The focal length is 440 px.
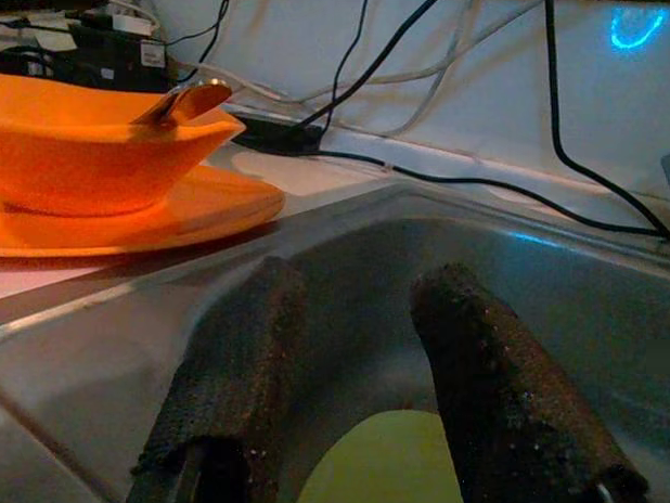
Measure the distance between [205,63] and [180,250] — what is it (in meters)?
0.510

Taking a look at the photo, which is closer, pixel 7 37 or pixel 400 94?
pixel 400 94

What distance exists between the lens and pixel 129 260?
8.18 inches

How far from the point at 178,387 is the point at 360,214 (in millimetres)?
308

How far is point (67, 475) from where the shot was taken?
0.109 meters

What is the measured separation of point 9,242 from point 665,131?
1.610 ft

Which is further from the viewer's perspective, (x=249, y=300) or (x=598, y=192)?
(x=598, y=192)

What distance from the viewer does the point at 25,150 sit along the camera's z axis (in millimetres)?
179

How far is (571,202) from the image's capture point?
0.430 metres

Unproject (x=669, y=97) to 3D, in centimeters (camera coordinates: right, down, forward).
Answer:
(29.1, -13.4, 37.2)

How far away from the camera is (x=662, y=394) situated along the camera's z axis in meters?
0.362

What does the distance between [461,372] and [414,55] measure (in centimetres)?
45.6

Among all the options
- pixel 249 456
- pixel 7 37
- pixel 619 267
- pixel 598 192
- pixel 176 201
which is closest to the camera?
pixel 249 456

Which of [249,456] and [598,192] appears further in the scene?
[598,192]

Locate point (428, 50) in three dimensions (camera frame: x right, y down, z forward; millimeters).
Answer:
(100, -215, 456)

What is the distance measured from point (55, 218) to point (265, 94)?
1.348 ft

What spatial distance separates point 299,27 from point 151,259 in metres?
0.428

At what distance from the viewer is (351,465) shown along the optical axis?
0.301 metres

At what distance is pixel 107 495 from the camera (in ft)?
0.348

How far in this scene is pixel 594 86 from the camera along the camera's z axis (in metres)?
0.394

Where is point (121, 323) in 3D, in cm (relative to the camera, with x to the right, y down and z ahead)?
(-8.3, 2.8, 16.7)

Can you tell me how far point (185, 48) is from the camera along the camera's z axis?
651 millimetres

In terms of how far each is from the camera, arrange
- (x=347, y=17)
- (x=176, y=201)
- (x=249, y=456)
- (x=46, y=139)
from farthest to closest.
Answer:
(x=347, y=17), (x=176, y=201), (x=46, y=139), (x=249, y=456)
